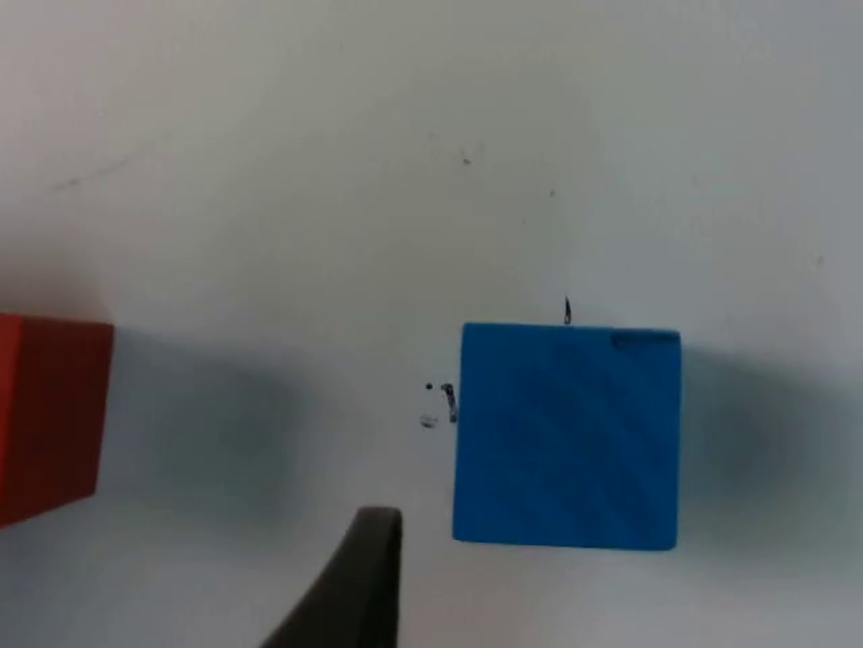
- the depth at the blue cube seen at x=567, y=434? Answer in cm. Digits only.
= 18.5
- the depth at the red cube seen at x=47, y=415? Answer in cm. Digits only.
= 20.8
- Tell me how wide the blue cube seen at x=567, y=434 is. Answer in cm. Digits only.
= 4.9
